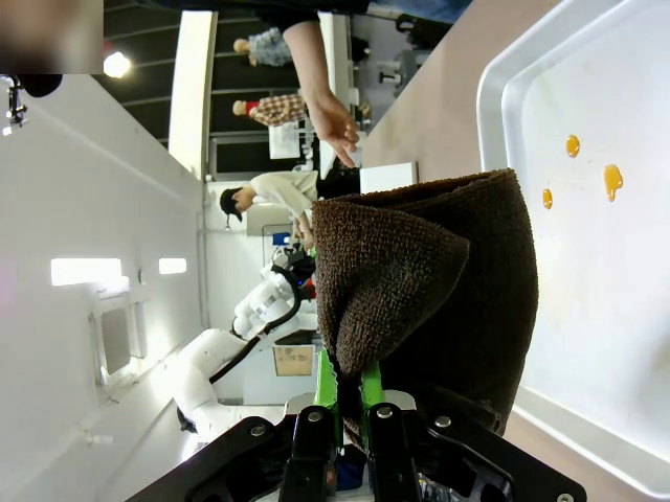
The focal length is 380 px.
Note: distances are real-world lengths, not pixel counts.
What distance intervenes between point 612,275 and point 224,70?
260.48 inches

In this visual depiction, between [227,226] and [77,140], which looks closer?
[77,140]

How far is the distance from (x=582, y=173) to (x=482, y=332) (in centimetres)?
22.3

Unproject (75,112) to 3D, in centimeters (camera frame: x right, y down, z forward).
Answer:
(-189.3, -106.8, 218.8)

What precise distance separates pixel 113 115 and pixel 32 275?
1.769 meters

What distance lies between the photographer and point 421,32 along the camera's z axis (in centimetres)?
209.6

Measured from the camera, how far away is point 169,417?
363.9 centimetres

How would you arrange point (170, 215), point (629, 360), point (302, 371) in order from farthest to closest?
point (170, 215), point (302, 371), point (629, 360)

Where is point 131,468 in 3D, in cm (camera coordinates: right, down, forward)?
(-168.8, 173.9, 250.9)

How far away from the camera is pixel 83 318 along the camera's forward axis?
2301 mm

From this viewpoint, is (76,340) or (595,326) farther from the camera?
(76,340)

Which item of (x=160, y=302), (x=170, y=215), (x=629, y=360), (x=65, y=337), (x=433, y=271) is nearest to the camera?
(x=433, y=271)

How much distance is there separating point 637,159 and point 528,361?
231 mm

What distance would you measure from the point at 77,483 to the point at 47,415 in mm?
521

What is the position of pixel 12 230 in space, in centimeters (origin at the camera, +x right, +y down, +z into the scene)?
(-179.1, -15.5, 156.5)

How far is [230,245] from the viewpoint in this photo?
6.025 meters

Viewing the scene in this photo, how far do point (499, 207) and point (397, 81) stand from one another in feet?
7.233

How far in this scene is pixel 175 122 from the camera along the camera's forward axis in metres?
5.478

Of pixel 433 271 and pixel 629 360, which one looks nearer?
pixel 433 271

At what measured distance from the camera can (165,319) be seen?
405.6 centimetres

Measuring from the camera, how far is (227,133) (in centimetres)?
607.2

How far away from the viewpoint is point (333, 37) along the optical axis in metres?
1.890

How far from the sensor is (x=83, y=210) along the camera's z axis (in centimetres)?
240.3
